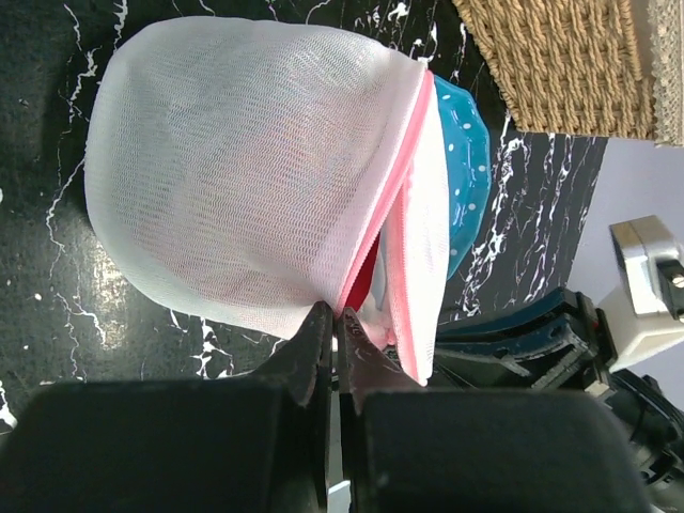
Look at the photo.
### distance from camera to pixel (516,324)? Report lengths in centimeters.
Pixel (516,324) lies at roughly 25.3 centimeters from the camera.

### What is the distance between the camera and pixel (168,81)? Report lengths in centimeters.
The camera is separated from pixel (168,81) by 16.9 centimeters.

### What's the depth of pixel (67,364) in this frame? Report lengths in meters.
The distance from the camera to pixel (67,364) is 0.244 meters.

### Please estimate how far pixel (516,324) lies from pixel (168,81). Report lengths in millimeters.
Taking depth into account, pixel (516,324) and pixel (168,81) are 226 millimeters apart.

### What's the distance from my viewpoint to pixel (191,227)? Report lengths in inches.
Relative to the camera, pixel (191,227) sits at a depth of 6.2 inches.

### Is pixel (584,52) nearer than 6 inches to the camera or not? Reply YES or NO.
NO

